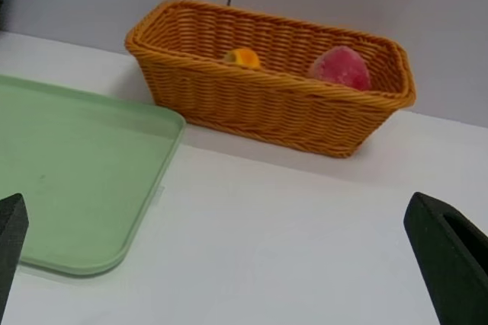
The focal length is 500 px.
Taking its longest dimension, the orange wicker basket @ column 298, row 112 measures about 27 cm.
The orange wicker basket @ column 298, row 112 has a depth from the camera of 49 cm.
